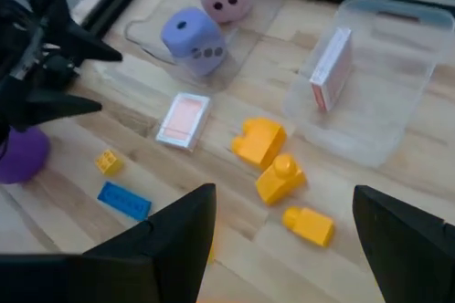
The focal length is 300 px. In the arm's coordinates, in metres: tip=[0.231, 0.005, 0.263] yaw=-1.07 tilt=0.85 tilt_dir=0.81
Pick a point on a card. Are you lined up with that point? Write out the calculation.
Card: pixel (183, 120)
Spot straight below the gripper: (344, 257)
Error right in the image ≈ -0.225 m
Error up in the image ≈ 0.211 m
Image right, in the arm's axes = (cos(yaw), sin(yaw)) = (cos(-1.07), sin(-1.07)) = (0.480, -0.877)
Image up, in the arm's axes = (-sin(yaw), cos(yaw)) = (0.877, 0.480)
Move = error right · image right + error up · image up = -0.225 · (0.480, -0.877) + 0.211 · (0.877, 0.480) = (0.077, 0.299) m
Goal = tip + move = (0.231, 0.005) + (0.077, 0.299) = (0.308, 0.304) m
Length of the move = √(0.077² + 0.299²) = 0.309 m
Lined up (within 0.02 m)? 0.309 ≥ 0.02, so no
